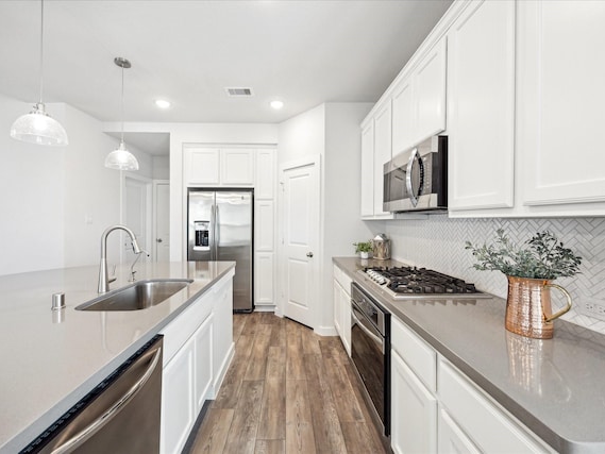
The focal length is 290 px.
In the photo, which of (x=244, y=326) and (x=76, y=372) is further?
(x=244, y=326)

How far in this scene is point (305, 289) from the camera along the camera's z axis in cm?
365

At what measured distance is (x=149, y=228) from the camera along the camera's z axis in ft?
18.2

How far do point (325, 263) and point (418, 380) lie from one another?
2.18 m

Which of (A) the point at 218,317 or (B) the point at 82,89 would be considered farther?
(B) the point at 82,89

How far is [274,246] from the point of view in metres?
4.20

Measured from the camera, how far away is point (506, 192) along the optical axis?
1145 millimetres

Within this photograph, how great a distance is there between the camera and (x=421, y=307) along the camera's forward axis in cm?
142

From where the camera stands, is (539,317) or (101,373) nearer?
(101,373)

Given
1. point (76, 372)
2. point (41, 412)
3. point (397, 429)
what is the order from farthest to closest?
point (397, 429), point (76, 372), point (41, 412)

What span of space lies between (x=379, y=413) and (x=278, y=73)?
2.85 meters

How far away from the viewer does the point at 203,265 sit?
8.42 feet

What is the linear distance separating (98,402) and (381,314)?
1.31 meters

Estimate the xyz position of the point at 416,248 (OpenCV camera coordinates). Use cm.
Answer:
(102, 19, 270)

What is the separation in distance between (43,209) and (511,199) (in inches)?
176

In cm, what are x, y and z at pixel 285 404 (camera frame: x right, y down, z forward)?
(-12, 125, 205)

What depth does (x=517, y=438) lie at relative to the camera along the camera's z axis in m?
0.74

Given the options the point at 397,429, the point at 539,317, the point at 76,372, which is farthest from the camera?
the point at 397,429

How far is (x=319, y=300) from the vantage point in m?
3.43

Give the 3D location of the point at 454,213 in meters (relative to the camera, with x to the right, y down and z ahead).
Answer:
(0.77, -0.07, 1.52)

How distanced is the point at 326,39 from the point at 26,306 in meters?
2.52

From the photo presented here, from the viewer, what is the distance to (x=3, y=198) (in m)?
3.15

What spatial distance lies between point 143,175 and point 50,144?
3.62 m
